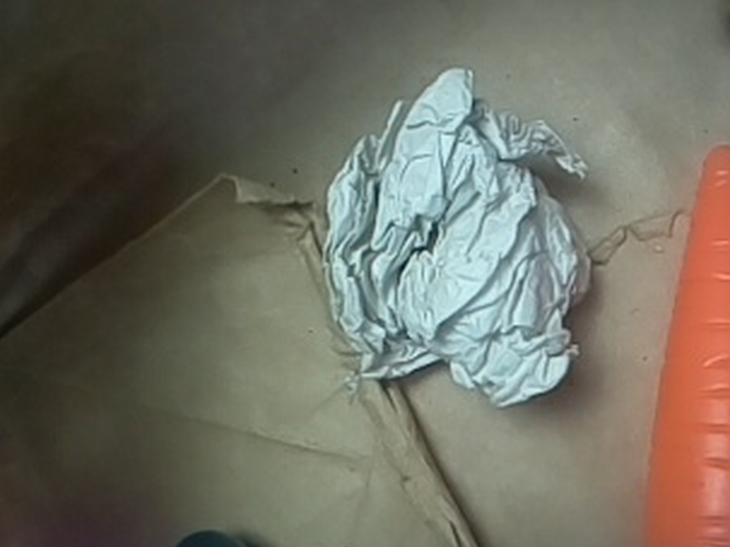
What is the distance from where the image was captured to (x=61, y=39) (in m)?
0.158

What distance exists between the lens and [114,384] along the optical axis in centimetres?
19.3

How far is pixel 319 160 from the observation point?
0.188m

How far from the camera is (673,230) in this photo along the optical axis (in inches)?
6.50

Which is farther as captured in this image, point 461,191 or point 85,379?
point 85,379

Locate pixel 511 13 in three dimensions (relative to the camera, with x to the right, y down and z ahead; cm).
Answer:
(3.2, -5.7, 17.8)

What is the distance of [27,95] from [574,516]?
0.142 meters

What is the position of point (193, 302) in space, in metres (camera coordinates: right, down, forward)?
(-0.041, 0.007, 0.192)

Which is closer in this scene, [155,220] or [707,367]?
[707,367]

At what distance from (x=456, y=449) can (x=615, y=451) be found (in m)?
0.034

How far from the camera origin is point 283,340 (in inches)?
7.32

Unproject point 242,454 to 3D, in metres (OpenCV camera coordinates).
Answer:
(-0.029, 0.042, 0.184)

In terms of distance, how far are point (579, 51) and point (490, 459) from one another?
0.296ft

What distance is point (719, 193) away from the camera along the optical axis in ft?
0.514

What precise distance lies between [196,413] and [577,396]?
88 millimetres

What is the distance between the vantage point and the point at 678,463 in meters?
0.148

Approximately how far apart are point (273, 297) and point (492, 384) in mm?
62

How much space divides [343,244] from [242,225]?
4.2cm

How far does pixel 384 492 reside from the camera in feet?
0.572

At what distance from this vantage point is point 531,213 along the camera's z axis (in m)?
0.147
